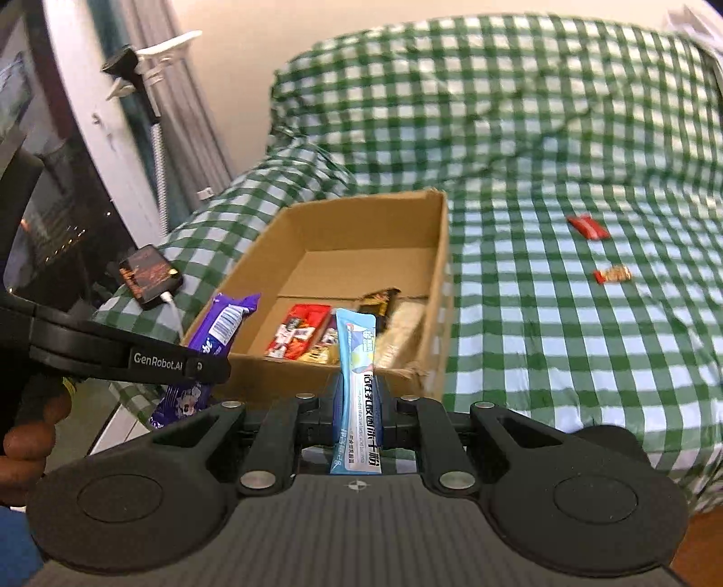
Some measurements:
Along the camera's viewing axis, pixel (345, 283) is 21 inches out.
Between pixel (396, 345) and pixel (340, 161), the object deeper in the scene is pixel (340, 161).
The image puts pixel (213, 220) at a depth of 21 inches.
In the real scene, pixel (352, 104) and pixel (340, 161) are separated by 6 inches, point to point.
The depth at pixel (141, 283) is 16 inches.
